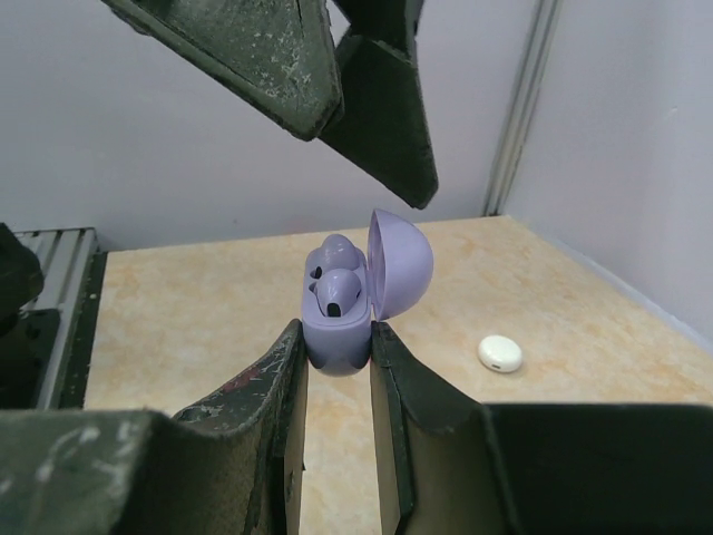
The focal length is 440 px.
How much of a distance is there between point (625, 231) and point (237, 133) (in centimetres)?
60.6

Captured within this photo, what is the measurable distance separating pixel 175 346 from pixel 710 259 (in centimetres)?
65.8

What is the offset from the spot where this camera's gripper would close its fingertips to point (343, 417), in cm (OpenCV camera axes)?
(-0.8, 11.8, 26.4)

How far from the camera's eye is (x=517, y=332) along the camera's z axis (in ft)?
1.799

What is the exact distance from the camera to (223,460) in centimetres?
4.7

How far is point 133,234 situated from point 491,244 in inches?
23.16

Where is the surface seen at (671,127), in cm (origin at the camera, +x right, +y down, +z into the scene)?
(41.9, -19.1, 57.4)

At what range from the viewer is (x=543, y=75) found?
0.761 m

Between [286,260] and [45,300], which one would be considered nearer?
[45,300]

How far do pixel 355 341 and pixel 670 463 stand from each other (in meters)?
0.091

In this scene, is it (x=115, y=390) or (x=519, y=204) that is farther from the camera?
(x=519, y=204)

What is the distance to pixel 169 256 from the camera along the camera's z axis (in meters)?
0.620

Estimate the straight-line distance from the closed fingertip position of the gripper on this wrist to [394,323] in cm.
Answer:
39.7

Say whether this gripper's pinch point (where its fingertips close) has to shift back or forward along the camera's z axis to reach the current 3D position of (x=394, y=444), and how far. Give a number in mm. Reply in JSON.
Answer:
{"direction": "back", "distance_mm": 71}

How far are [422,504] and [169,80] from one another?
26.04 inches

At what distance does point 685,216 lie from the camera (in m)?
0.572

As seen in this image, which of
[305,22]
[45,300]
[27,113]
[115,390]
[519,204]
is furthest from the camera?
[519,204]

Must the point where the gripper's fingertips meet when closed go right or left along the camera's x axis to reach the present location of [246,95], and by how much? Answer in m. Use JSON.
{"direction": "left", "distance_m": 0.021}

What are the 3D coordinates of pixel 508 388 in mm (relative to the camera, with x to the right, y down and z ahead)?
(163, 125, 464)

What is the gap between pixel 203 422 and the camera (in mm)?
68

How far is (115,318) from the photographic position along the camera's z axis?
0.500m

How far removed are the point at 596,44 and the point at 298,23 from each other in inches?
29.32

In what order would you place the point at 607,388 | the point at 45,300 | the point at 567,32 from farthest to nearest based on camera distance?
1. the point at 567,32
2. the point at 45,300
3. the point at 607,388

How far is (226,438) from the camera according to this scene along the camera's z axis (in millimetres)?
44

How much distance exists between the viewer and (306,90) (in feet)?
0.302

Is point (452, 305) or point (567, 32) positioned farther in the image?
point (567, 32)

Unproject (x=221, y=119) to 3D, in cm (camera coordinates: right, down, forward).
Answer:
(-20.0, -22.4, 64.3)
